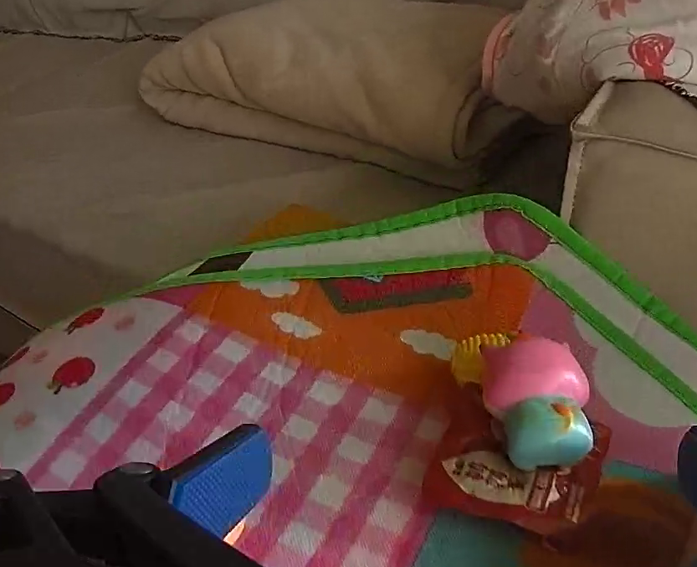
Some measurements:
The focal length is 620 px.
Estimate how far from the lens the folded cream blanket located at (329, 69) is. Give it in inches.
24.5 in

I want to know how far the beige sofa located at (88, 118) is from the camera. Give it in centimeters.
82.8 cm

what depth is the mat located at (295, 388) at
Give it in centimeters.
33.4 cm

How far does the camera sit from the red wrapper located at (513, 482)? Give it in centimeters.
26.0 cm

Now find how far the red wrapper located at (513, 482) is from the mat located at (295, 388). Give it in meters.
0.129 m

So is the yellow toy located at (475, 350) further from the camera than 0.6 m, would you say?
no

